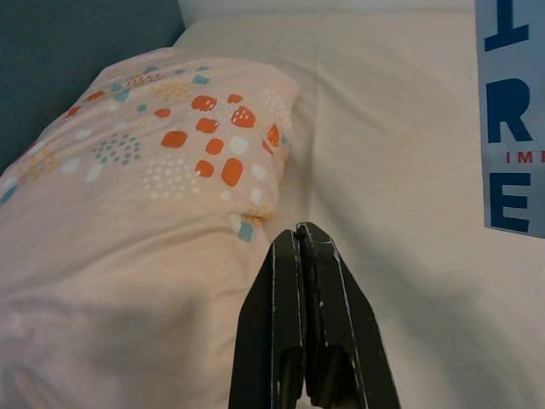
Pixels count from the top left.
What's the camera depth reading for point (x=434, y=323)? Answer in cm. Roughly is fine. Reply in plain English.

It's 37 centimetres away.

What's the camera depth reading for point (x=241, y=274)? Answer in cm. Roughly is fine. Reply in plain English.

It's 36 centimetres away.

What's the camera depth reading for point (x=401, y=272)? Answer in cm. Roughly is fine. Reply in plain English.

It's 42 centimetres away.

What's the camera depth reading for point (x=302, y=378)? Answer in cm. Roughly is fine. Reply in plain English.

It's 7 centimetres away.

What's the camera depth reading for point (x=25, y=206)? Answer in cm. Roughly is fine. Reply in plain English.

It's 37 centimetres away.

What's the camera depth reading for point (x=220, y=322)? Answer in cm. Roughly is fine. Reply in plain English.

It's 32 centimetres away.

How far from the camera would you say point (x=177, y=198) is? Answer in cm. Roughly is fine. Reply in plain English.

About 37 centimetres.

